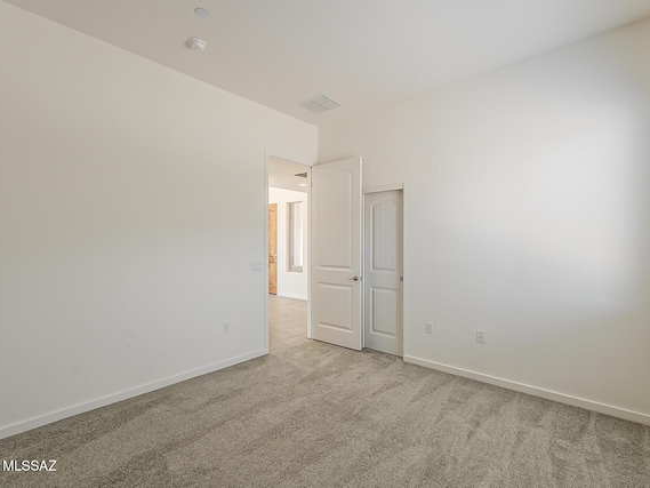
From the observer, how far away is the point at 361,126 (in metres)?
4.16

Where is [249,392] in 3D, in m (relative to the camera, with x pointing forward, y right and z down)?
(2.93, -0.66, 1.30)

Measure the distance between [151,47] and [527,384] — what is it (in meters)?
4.28

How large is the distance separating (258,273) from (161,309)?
3.72 ft

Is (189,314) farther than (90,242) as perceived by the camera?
Yes

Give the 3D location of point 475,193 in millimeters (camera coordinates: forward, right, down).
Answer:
(3253, 1449, -482)

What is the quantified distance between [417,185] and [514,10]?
5.50 feet

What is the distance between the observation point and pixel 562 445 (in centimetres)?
219

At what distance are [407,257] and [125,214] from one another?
279 centimetres

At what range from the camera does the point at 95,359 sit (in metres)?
2.66

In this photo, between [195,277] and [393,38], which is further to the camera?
[195,277]

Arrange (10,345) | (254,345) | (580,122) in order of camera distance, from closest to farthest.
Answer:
(10,345) < (580,122) < (254,345)

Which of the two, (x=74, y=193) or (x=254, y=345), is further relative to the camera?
(x=254, y=345)

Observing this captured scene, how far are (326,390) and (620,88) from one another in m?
3.31

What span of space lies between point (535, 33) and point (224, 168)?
9.68 ft

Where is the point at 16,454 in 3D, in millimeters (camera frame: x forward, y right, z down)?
(2071, -1912, 1303)

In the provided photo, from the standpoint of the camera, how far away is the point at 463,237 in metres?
3.34

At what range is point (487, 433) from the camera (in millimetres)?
2306

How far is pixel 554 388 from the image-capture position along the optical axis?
2814 mm

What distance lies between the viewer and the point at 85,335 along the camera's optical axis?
2.60 m

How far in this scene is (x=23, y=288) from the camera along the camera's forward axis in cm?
233

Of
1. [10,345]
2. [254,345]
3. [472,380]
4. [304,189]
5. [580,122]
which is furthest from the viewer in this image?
[304,189]

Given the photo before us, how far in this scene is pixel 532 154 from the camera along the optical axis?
9.58ft
